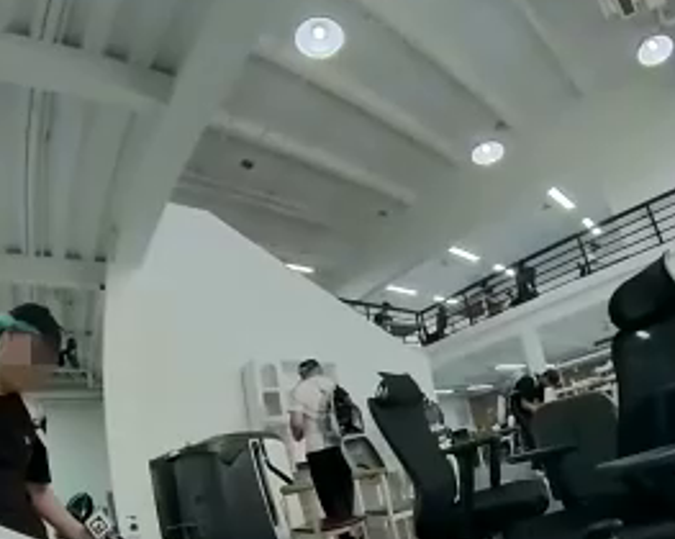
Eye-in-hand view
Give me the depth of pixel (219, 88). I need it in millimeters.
around 1740 mm
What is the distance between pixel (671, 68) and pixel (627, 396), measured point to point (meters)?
around 6.360 m
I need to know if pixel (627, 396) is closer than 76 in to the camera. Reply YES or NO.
YES
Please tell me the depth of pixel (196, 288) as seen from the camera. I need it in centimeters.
around 383.2 cm
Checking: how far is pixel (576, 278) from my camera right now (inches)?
around 211.2 in
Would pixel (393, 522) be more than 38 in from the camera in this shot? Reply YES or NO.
YES
